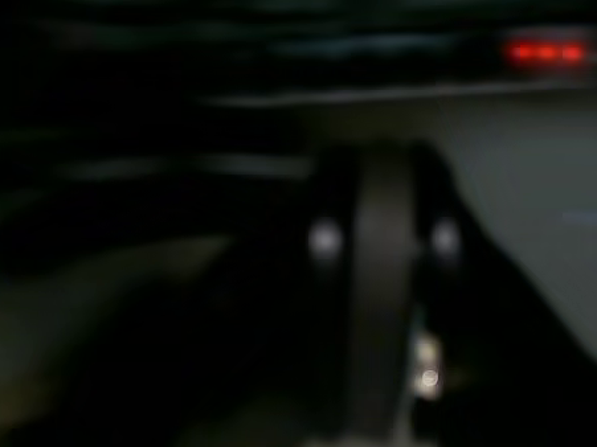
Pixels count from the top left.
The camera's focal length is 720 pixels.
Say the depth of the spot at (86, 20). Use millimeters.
approximately 707 millimeters
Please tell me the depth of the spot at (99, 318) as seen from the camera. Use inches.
approximately 31.6 inches
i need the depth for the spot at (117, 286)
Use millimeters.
approximately 786 millimeters
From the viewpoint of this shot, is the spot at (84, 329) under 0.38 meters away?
no
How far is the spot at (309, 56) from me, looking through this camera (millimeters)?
approximately 571 millimeters
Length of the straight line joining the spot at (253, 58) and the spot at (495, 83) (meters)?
approximately 0.193 meters
